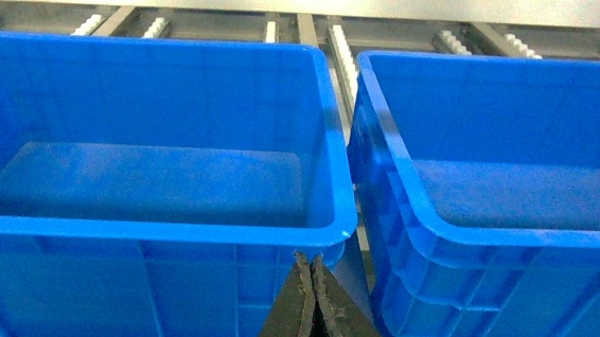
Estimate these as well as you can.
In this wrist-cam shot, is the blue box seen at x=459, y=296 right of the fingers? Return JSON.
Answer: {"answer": true}
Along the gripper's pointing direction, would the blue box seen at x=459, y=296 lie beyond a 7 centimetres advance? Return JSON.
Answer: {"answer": true}
